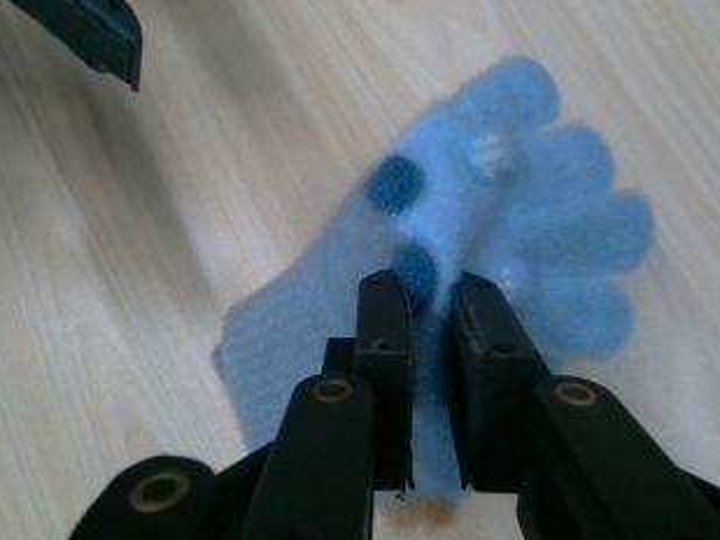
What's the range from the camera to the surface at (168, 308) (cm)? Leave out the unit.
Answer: 19.2
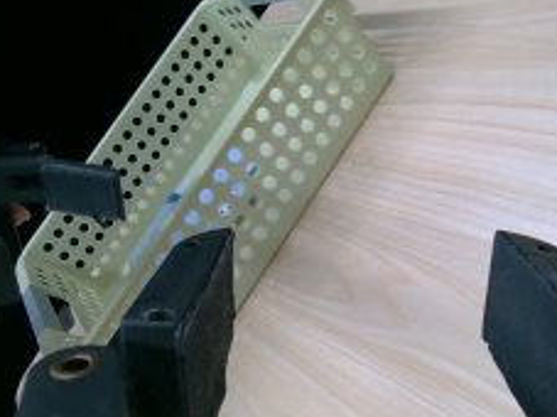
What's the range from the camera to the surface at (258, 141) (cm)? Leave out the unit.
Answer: 32.5
